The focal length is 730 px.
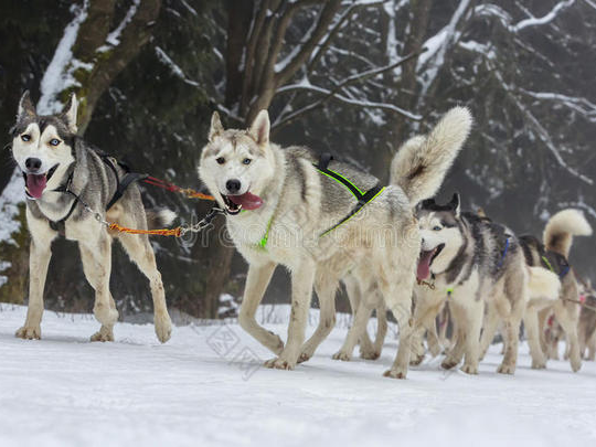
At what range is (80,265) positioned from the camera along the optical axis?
447 inches

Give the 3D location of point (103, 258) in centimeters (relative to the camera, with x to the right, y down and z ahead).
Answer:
(-122, 22, 459)

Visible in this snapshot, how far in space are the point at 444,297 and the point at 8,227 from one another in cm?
468

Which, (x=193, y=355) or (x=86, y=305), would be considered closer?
(x=193, y=355)

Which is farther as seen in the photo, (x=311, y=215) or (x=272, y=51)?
(x=272, y=51)

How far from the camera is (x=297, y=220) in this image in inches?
170

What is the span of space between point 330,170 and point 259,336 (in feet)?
3.71

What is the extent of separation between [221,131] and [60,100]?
15.3 ft

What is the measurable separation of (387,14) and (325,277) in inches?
515

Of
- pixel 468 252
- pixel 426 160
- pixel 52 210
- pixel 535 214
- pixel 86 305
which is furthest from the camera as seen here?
pixel 535 214

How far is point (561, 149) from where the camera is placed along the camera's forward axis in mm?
19250

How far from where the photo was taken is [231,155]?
4.00 metres

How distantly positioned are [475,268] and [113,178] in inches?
123

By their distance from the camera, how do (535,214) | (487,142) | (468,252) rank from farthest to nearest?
(535,214) > (487,142) > (468,252)

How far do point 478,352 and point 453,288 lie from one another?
1.87ft

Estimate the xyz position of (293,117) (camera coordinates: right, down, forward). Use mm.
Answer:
(-78, -1660, 11423)

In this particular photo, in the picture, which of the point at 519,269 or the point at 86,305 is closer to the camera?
the point at 519,269

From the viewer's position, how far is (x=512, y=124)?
18.2m

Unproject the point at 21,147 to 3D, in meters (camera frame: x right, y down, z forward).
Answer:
(-1.58, -0.43, 4.17)

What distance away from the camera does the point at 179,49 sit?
1077 cm

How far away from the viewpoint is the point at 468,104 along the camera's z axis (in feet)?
52.8

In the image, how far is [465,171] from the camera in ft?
63.9

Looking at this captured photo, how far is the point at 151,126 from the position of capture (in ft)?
37.0
